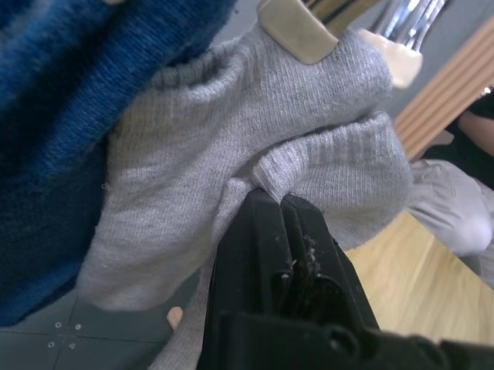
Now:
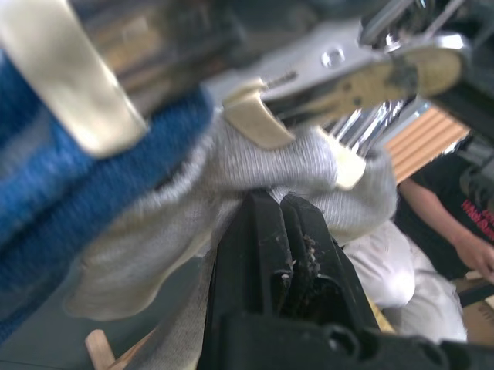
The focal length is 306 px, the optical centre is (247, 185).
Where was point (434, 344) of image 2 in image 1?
on the gripper
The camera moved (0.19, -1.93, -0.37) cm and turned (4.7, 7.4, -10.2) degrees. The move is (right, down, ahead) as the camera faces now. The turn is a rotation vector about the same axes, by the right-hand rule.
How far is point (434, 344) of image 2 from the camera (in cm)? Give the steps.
Same point in image 1: it moves with the camera, so can't triangulate
Estimated depth ~ 5.3 cm
